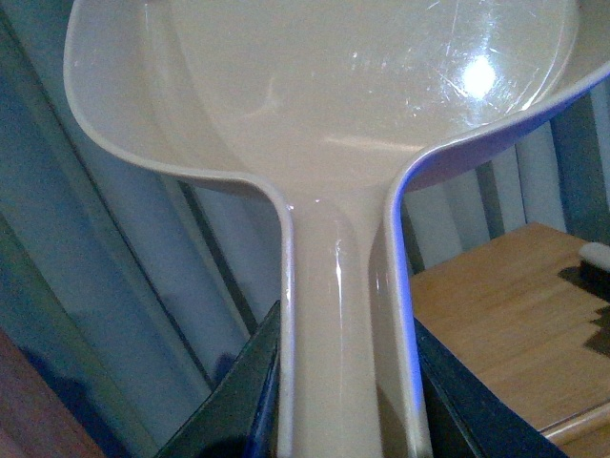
How far does the camera sit from the spot at pixel (479, 202), in centimetres? No need to be exact. Just the number.
=> 78
If I drew a straight line from the spot at pixel (255, 299) to the beige dustpan at (334, 85), how long would it be, in centimetres? No need to be exact. Just the number.
=> 60
What's the depth of the beige dustpan at (334, 85) in this frame, in centimetres? No need to be exact. Just the number.
=> 17
Can you tell me whether the spot at pixel (284, 228) or the spot at pixel (58, 351) is closer to the camera?
=> spot at pixel (284, 228)
The spot at pixel (574, 47) — depth, in centimetres? No need to be exact. Just the number.
=> 15
What's the 3D distance the spot at pixel (479, 202) to the spot at pixel (58, 351), in centimetres? No need to be exact. Just the number.
=> 87
From where the camera sits, does the spot at pixel (225, 411) lie nearer than the spot at pixel (69, 326)? Reply YES or NO.
=> YES.
Can you tell how far the spot at pixel (255, 299) is from the camera, in centimetres? No need to be exact. Just the number.
=> 73
